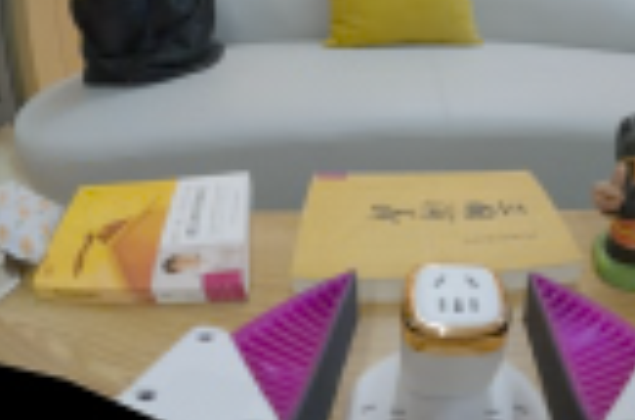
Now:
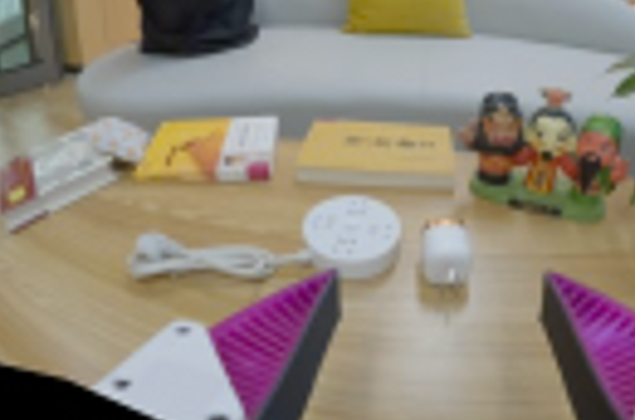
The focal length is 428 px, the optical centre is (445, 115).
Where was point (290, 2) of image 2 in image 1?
[260, 13]
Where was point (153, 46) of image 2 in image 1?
[96, 75]
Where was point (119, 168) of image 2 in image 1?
[17, 270]
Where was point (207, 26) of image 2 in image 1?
[158, 46]
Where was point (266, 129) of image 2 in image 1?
[232, 197]
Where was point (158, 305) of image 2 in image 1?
out of view
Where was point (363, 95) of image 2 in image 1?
[367, 124]
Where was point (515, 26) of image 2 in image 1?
[530, 29]
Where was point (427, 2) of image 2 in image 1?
[427, 4]
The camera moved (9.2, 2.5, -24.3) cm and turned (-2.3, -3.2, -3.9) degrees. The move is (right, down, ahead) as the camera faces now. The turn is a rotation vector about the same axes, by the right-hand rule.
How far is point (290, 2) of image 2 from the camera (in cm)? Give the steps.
Same point in image 1: (260, 13)
Lens distortion: too large to triangulate
Depth by eye ~ 135.7 cm
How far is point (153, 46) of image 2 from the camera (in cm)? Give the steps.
Same point in image 1: (96, 75)
Lens distortion: too large to triangulate
Depth by eye ~ 100.7 cm
